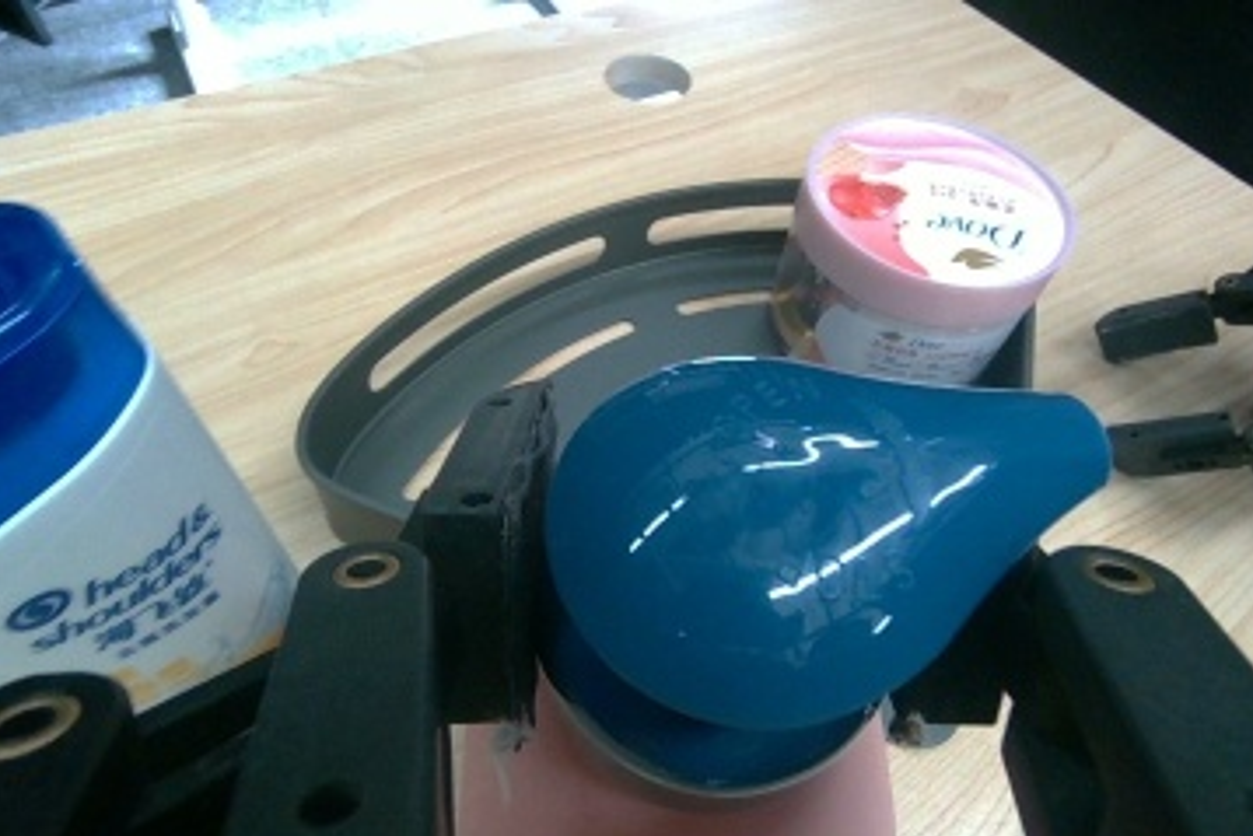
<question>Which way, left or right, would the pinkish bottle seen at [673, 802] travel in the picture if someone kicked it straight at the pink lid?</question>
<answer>right</answer>
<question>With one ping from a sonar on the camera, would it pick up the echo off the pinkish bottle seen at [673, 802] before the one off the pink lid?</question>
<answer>yes</answer>
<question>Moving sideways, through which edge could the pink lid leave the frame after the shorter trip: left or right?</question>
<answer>right</answer>
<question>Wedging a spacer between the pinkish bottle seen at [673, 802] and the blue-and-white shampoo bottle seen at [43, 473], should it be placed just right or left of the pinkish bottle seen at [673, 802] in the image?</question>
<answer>left</answer>
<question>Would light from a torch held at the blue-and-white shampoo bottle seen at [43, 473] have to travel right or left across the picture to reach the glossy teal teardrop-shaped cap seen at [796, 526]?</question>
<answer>right</answer>
